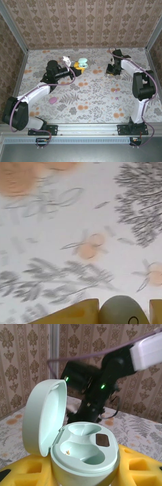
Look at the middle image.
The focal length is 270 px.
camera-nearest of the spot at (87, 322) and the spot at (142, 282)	the spot at (87, 322)
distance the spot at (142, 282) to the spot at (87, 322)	4 inches
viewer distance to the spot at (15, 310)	9 inches
